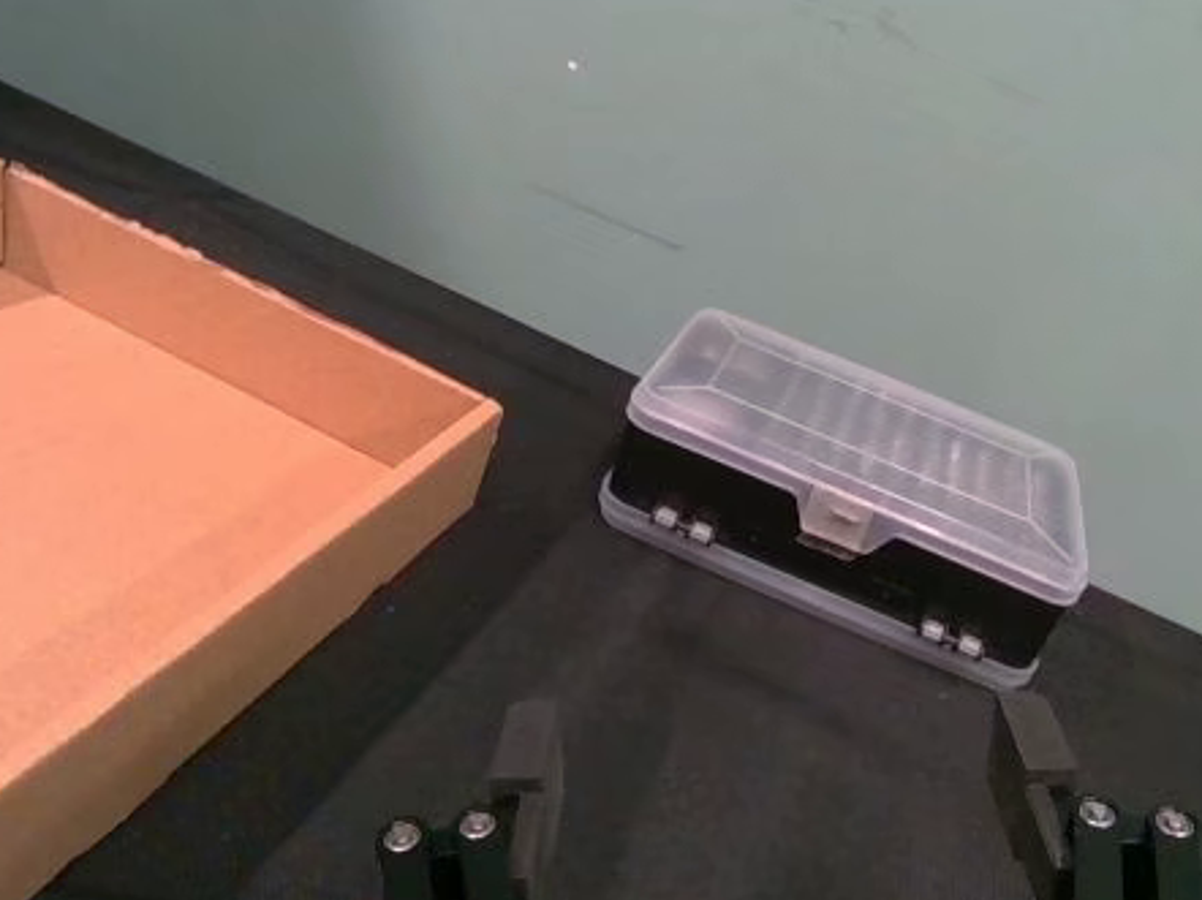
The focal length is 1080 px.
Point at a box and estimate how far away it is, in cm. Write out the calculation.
Pixel: (781, 463)
Opposite edges: (628, 404), (1081, 590)
Size in the image = sqrt((1081 - 628)^2 + (590 - 404)^2) = 490 px
Physical size ≈ 15.1 cm
Depth = focal length * physical size / size in the image = 1080 * 15.1 / 490 = 33.3 cm
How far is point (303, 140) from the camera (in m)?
0.802
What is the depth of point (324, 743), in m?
0.252
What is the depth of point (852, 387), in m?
0.395
